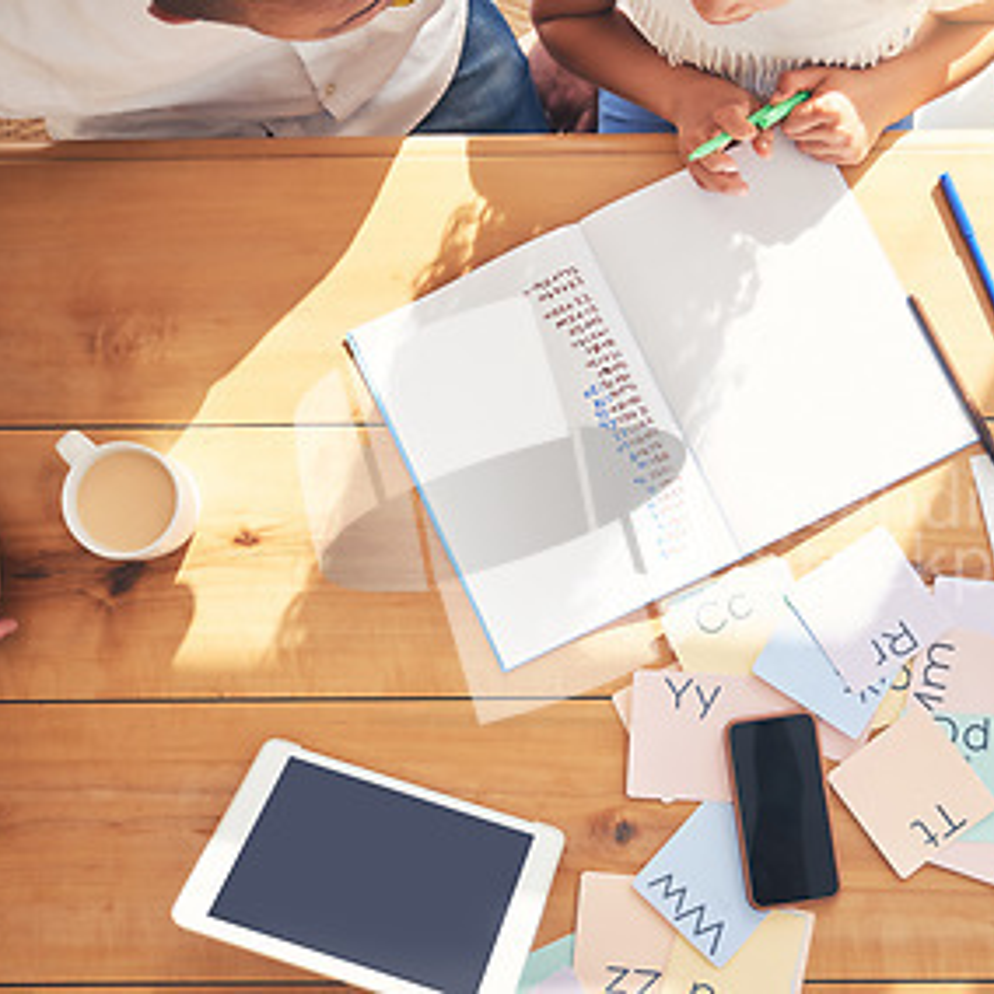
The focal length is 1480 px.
Input: How far from the smartphone at (782, 810) is the open notebook at (656, 397) in inches?
Output: 13.3
Input: The open notebook at (656, 397) width in inches?
Output: 16.2
Input: Determine whether the smartphone is wider than 3.9in.
Output: No
Input: Work out how long the smartphone is. (in inches)
Output: 5.5
